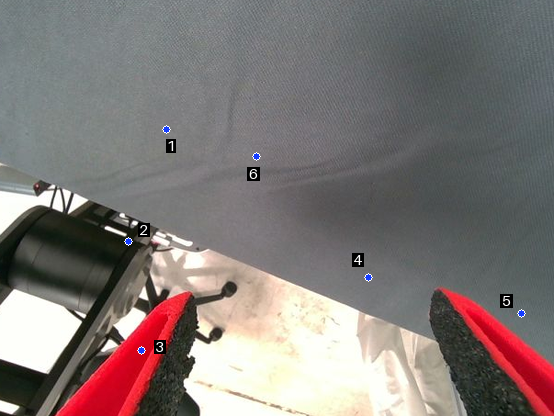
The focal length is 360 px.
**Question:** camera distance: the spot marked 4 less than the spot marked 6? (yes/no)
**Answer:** no

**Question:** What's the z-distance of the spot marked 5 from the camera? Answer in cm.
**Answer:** Around 20.9 cm.

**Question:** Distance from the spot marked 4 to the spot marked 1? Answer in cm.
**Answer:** approx 14.1 cm

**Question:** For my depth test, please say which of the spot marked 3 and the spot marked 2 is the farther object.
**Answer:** Farther: the spot marked 2

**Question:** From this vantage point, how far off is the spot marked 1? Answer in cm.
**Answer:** It's roughly 17.5 cm from the lens.

